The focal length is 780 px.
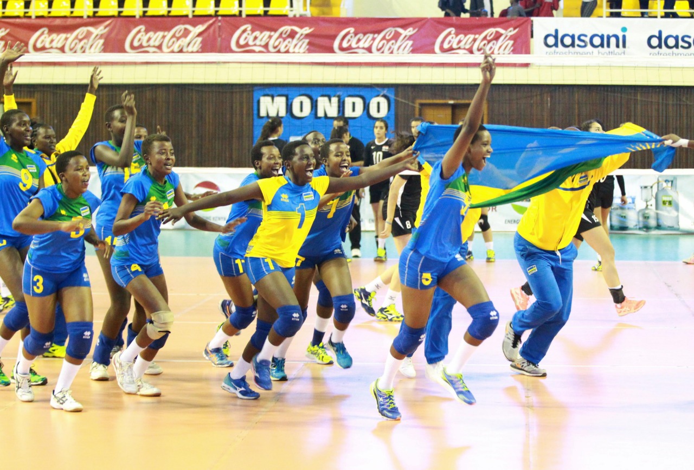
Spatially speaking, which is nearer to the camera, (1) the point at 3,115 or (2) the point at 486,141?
(2) the point at 486,141

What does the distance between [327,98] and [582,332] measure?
40.3 ft

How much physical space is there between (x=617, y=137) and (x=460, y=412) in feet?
8.33

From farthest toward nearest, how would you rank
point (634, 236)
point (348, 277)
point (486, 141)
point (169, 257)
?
1. point (634, 236)
2. point (169, 257)
3. point (348, 277)
4. point (486, 141)

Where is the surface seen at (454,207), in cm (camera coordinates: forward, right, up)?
(498, 69, 18)

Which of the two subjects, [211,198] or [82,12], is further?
[82,12]

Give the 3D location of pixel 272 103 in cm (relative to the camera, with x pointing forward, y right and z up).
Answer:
(1917, -184, 325)

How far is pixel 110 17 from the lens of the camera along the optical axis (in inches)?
739

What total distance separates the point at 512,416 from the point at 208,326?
13.0 feet

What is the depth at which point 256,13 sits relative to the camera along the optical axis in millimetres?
19094

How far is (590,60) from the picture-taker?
13.2m

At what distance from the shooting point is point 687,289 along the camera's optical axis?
10.2m

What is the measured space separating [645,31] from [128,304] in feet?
50.3

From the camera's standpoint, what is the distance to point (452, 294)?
514cm

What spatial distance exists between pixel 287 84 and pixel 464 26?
4.50m

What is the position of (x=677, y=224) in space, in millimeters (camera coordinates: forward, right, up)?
(16734, 7124, 234)

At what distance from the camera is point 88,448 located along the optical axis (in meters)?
4.50

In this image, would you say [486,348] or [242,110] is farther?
[242,110]

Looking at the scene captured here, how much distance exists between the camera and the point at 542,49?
1773cm

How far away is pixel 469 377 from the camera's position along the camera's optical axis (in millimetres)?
6164

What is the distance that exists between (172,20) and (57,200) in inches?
555

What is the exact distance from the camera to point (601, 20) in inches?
694

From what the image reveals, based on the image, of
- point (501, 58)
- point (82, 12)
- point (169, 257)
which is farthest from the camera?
point (82, 12)
